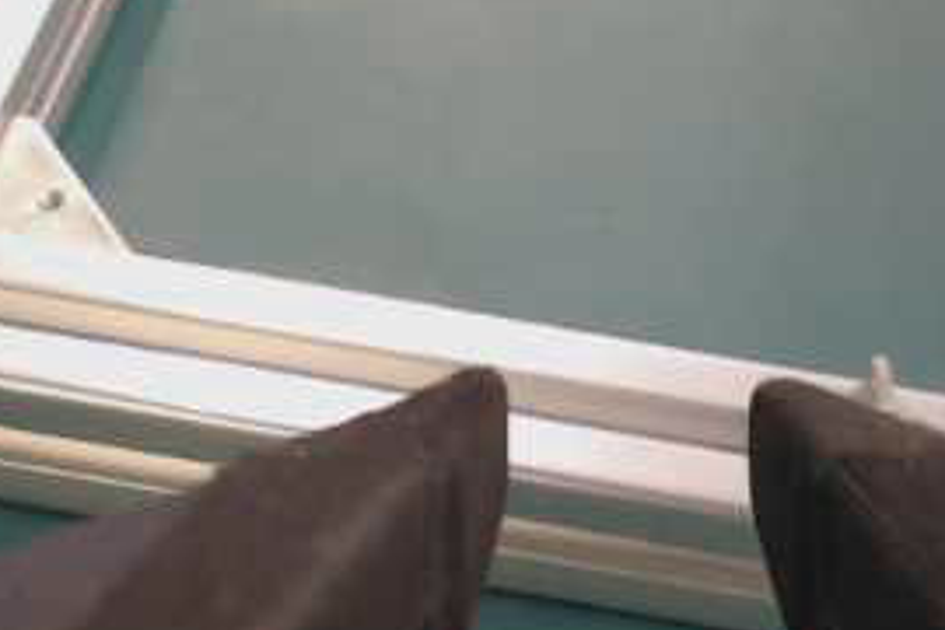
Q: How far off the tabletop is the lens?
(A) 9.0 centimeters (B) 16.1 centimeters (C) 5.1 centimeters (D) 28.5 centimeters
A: (D) 28.5 centimeters
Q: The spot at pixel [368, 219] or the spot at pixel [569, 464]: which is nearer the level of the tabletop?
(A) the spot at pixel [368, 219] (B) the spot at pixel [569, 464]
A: (A) the spot at pixel [368, 219]
